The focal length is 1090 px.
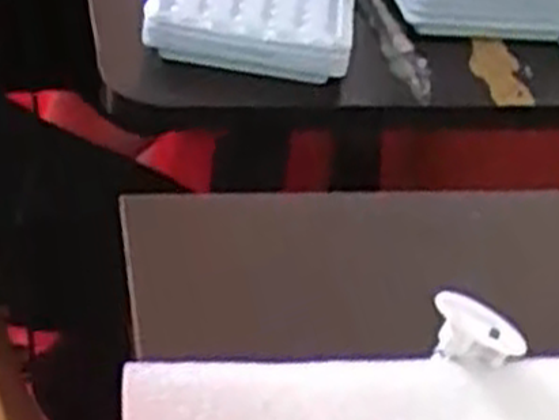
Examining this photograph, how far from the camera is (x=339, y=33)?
1.652 ft

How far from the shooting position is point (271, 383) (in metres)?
0.345

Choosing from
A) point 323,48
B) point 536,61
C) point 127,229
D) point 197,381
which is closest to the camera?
point 197,381

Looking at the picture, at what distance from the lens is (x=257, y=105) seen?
509 mm

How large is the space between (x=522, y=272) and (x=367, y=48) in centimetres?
14.2

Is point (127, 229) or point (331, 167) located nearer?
point (127, 229)

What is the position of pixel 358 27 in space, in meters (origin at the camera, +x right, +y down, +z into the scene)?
(0.039, -0.091, 0.537)

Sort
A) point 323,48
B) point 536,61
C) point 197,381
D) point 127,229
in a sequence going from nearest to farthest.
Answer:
1. point 197,381
2. point 127,229
3. point 323,48
4. point 536,61

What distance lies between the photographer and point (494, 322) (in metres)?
0.364

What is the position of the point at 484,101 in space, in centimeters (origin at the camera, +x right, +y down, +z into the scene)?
(10.1, -5.4, 53.3)

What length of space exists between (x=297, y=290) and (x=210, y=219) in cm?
5.1

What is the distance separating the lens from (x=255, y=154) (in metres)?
0.520

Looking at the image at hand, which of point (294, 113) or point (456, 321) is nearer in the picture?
point (456, 321)

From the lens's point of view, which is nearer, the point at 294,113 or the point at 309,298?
the point at 309,298

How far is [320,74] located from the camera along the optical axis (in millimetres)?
512

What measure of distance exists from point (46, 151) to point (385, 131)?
0.417m

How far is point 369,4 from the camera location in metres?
0.569

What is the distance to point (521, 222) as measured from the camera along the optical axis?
17.69 inches

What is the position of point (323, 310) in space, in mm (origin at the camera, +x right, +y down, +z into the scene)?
(18, 42, 460)

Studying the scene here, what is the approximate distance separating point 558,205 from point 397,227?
0.221 ft

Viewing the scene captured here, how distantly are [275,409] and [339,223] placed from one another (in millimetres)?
122

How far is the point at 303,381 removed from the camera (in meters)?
0.347

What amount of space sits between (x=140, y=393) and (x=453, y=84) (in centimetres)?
27.0
